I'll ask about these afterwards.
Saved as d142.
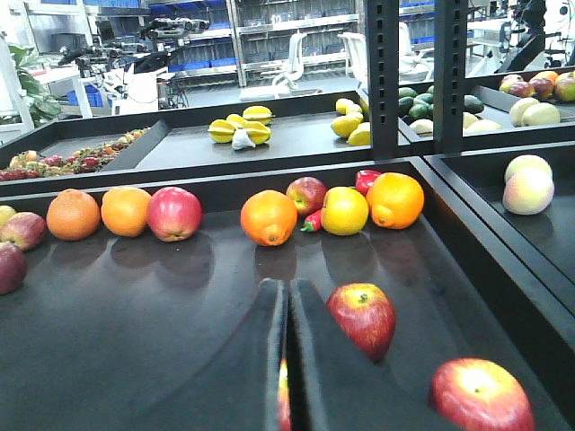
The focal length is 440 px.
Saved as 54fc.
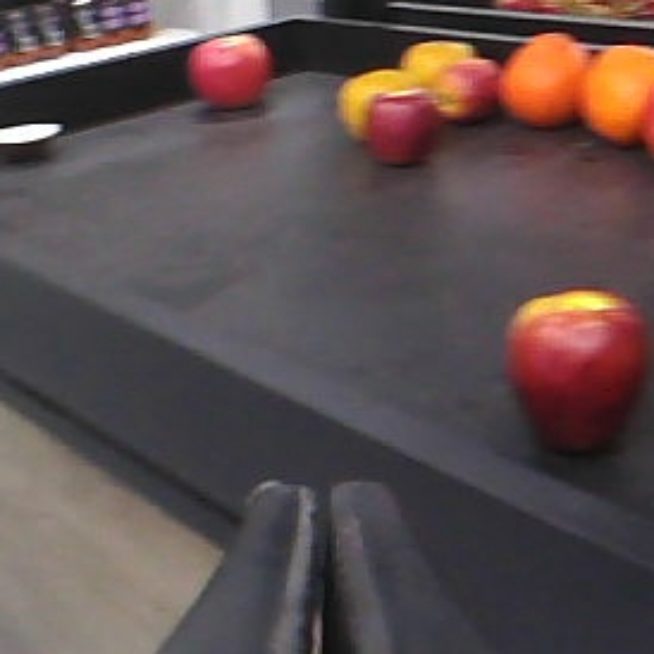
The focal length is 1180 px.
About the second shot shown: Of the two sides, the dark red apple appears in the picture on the left.
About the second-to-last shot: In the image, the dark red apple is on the left.
